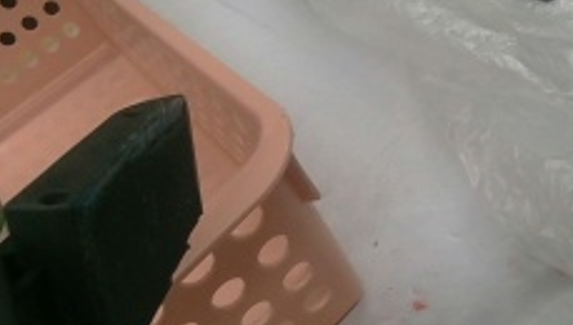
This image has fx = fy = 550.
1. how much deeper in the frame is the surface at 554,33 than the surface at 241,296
The surface at 554,33 is farther by 0.075 meters.
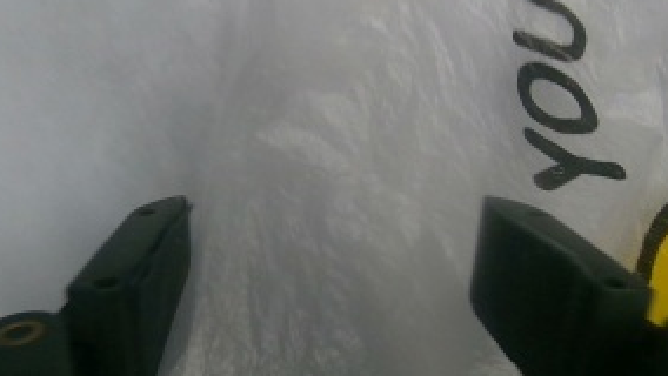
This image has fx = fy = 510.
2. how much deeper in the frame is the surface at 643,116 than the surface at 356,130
The surface at 643,116 is farther by 0.057 meters.
